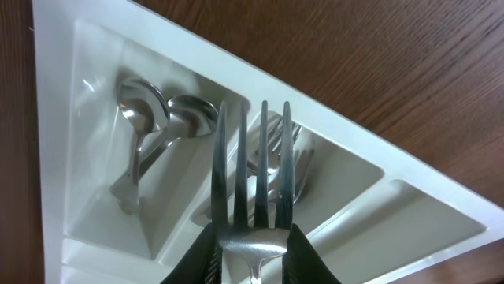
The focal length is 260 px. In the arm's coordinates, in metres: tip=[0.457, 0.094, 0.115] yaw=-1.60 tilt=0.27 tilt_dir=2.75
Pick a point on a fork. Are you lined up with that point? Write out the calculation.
Fork: pixel (257, 243)
Going straight down, the gripper lands at: (249, 235)
Offset right in the image ≈ 0.003 m
Offset up in the image ≈ 0.003 m
Image right, in the arm's axes = (cos(yaw), sin(yaw)) = (cos(-1.60), sin(-1.60)) = (-0.029, -1.000)
Image up, in the arm's axes = (-sin(yaw), cos(yaw)) = (1.000, -0.029)
Move = offset right × image right + offset up × image up = 0.003 × (-0.029, -1.000) + 0.003 × (1.000, -0.029) = (0.003, -0.003) m
New position = tip + move = (0.457, 0.094) + (0.003, -0.003) = (0.460, 0.091) m
Distance to move = √(0.003² + (-0.003)²) = 0.004 m
Lined up (within 0.02 m)? 0.004 < 0.02, so yes
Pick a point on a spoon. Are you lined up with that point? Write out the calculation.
Spoon: pixel (140, 99)
Going straight down, the gripper lands at: (249, 235)
Offset right in the image ≈ -0.089 m
Offset up in the image ≈ -0.006 m (as if seen from straight overhead; perspective puts the point's pixel above the landing spot)
Image right, in the arm's axes = (cos(yaw), sin(yaw)) = (cos(-1.60), sin(-1.60)) = (-0.029, -1.000)
Image up, in the arm's axes = (-sin(yaw), cos(yaw)) = (1.000, -0.029)
Move = offset right × image right + offset up × image up = -0.089 × (-0.029, -1.000) + (-0.006) × (1.000, -0.029) = (-0.003, 0.089) m
New position = tip + move = (0.457, 0.094) + (-0.003, 0.089) = (0.454, 0.183) m
Distance to move = √((-0.003)² + 0.089²) = 0.089 m
Lined up (within 0.02 m)? 0.089 ≥ 0.02, so no
